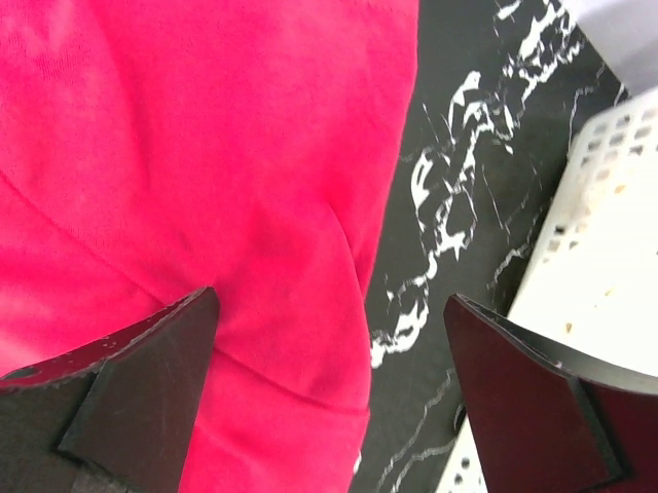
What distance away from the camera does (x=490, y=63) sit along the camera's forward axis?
0.21 m

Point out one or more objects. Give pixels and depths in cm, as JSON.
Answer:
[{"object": "shirt", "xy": [185, 154], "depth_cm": 13.7}]

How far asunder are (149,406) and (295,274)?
70mm

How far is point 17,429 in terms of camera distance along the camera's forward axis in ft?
0.19

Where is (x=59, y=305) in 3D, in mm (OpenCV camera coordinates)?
(-85, 17, 124)

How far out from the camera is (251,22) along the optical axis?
14.1 centimetres

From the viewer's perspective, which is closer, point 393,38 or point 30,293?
point 30,293

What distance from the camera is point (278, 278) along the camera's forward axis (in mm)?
152

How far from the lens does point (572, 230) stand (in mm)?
215

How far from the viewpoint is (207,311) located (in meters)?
0.14

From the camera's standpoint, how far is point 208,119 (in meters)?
0.14

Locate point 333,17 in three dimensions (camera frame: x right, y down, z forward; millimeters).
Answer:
(0, -90, 155)

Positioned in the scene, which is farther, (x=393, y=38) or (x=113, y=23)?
(x=393, y=38)

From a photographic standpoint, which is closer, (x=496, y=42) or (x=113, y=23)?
(x=113, y=23)

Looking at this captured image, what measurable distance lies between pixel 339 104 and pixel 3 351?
0.14 m

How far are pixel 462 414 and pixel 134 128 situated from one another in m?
0.22

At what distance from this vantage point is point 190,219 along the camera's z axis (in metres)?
0.14
